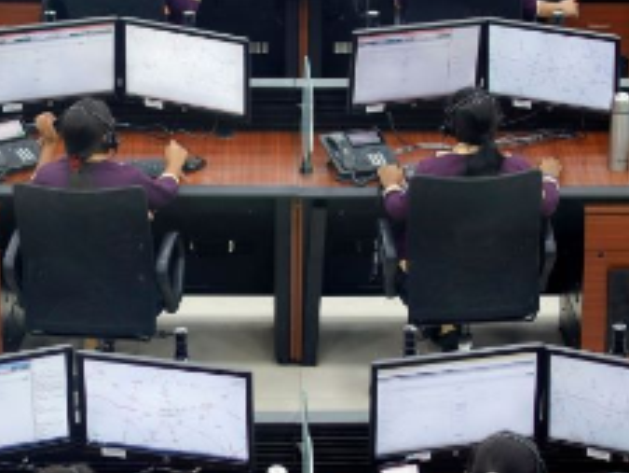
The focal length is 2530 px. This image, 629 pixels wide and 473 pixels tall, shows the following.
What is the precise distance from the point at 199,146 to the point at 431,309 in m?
1.12

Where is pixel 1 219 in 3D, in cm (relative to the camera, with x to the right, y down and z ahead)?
(-107, -6, 859)

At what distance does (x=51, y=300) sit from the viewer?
815cm

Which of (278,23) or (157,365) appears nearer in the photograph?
(157,365)

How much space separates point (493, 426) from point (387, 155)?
6.18 ft

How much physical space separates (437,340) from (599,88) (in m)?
1.03

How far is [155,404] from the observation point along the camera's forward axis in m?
6.90

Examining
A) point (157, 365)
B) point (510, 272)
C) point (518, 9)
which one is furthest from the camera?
point (518, 9)

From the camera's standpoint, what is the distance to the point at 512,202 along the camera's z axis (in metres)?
8.08

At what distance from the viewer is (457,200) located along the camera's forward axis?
8.05m

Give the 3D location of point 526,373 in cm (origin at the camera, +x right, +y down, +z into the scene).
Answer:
(58, 38, 697)

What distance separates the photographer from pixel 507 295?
27.1ft

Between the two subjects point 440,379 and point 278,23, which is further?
point 278,23

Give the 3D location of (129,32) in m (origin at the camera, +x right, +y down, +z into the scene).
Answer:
(-0.65, -0.72, 8.87)

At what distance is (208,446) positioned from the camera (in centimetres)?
692

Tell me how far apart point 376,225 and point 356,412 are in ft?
6.50

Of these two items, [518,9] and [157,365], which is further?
[518,9]

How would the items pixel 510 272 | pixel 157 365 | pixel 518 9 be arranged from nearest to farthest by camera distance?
pixel 157 365 → pixel 510 272 → pixel 518 9

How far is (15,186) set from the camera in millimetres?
8023

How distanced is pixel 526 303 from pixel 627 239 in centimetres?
46

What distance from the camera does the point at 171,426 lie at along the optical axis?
6913 mm

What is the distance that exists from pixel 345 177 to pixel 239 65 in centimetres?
56

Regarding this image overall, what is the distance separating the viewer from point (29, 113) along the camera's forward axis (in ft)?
29.4
